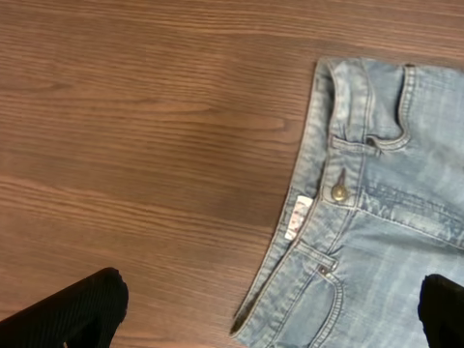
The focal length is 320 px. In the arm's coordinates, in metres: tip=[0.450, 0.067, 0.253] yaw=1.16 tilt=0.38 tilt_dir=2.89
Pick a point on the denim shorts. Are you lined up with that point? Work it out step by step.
Denim shorts: pixel (438, 170)
Spot straight below the gripper: (286, 185)
Error right in the image ~ 0.163 m
Error up in the image ~ 0.020 m
Image right, in the arm's axes = (cos(yaw), sin(yaw)) = (cos(1.16), sin(1.16)) = (0.399, 0.917)
Image up, in the arm's axes = (-sin(yaw), cos(yaw)) = (-0.917, 0.399)
Move = error right * image right + error up * image up = 0.163 * (0.399, 0.917) + 0.020 * (-0.917, 0.399) = (0.047, 0.157) m
Goal = tip + move = (0.450, 0.067) + (0.047, 0.157) = (0.497, 0.224) m
Length of the move = sqrt(0.047**2 + 0.157**2) = 0.164 m
Lined up (within 0.02 m)? 0.164 >= 0.02, so no
